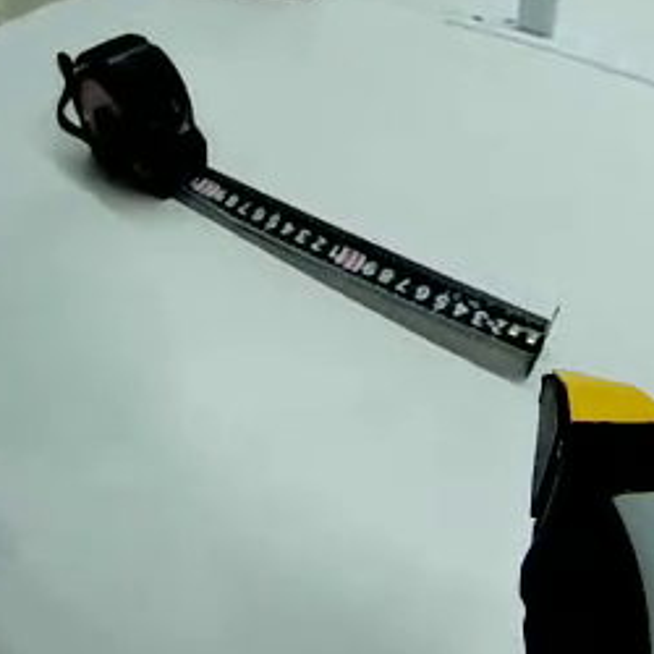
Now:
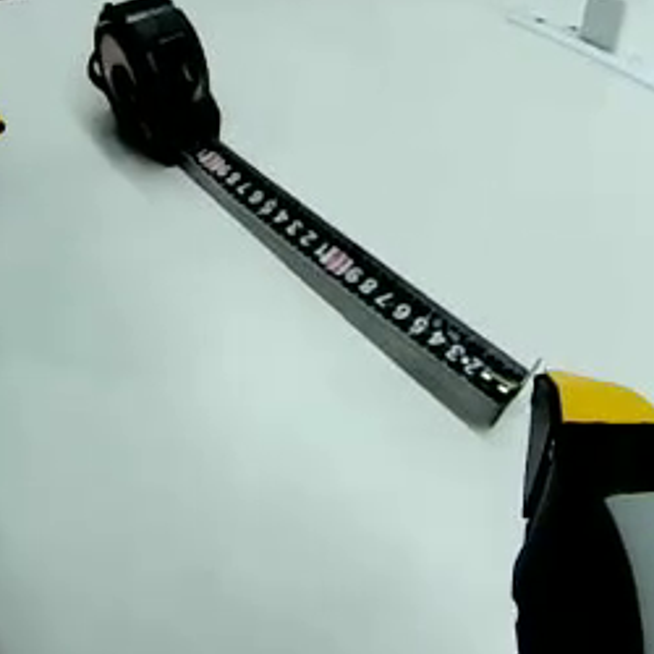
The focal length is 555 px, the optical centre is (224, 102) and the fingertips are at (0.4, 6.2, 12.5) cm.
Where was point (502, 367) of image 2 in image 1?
[525, 321]
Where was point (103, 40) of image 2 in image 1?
[82, 85]
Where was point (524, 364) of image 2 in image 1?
[543, 316]
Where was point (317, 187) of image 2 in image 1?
[315, 197]
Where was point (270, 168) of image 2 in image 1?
[264, 185]
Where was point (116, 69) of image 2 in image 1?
[99, 111]
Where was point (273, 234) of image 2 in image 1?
[283, 245]
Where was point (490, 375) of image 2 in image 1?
[517, 330]
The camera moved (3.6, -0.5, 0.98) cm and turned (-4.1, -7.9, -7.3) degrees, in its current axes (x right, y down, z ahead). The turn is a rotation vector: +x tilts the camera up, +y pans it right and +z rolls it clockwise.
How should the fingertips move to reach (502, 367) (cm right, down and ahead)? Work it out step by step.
In image 1: (525, 321)
Lens distortion: large, but it mostly cancels out here
Corrected for the turn = (525, 321) rotated by (4.1, 7.9, 7.3) degrees = (591, 336)
Parallax in x = 591 - 502 = 89 px
Pixels from centre = 591 - 224 = 367 px
Depth = (focal length · move right - pixels from centre · move ahead) / parallax = (555 · 3.6 - 367 · 0.98) / 89 = (1998 - 359.66) / 89 = 1638.34 / 89 = 18.4 cm
Right of the camera ≈ 11.1 cm
Down from the camera ≈ 10.6 cm
From the fingertips = (right, down, depth) - fingertips = (11.1, 10.6, 18.4) - (0.4, 6.2, 12.5) = (10.7, 4.4, 5.9) cm
Would closing now pinch that exact spot? no
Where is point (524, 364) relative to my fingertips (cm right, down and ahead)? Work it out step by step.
In image 1: (543, 316)
Lens distortion: large, but it mostly cancels out here
Corrected for the turn = (543, 316) rotated by (4.1, 7.9, 7.3) degrees = (612, 334)
Parallax in x = 612 - 524 = 88 px
Pixels from centre = 612 - 224 = 388 px
Depth = (focal length · move right - pixels from centre · move ahead) / parallax = (555 · 3.6 - 388 · 0.98) / 88 = (1998 - 380.24) / 88 = 1617.76 / 88 = 18.4 cm
Right of the camera ≈ 12.2 cm
Down from the camera ≈ 10.7 cm
From the fingertips = (right, down, depth) - fingertips = (12.2, 10.7, 18.4) - (0.4, 6.2, 12.5) = (11.8, 4.5, 5.9) cm
Would closing now pinch that exact spot? no
